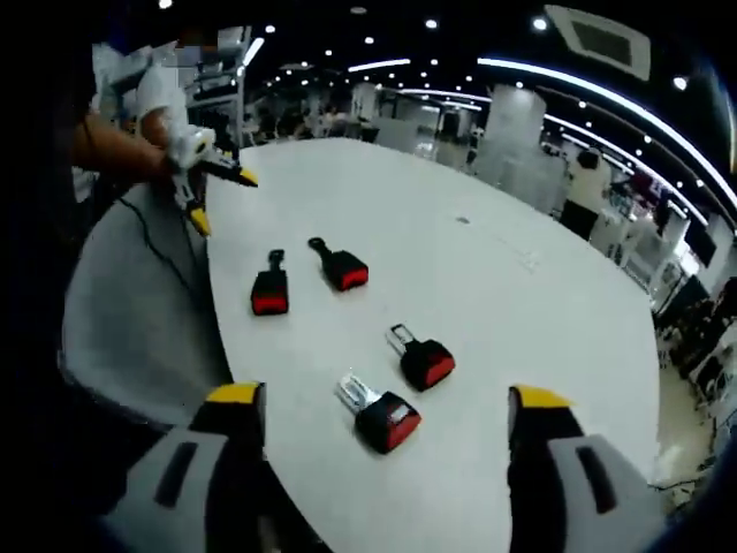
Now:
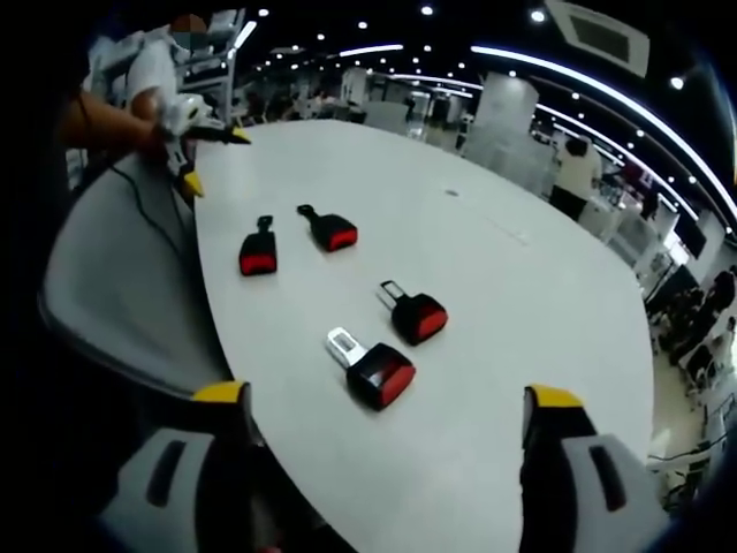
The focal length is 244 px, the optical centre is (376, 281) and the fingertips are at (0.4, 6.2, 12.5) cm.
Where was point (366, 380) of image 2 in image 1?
[375, 423]
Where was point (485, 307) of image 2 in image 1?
[493, 343]
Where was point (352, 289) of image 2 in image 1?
[363, 332]
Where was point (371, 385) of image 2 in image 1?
[379, 427]
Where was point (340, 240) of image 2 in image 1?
[351, 279]
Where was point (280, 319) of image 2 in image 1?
[289, 360]
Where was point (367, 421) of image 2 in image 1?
[374, 463]
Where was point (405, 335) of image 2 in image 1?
[413, 382]
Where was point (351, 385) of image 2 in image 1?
[360, 430]
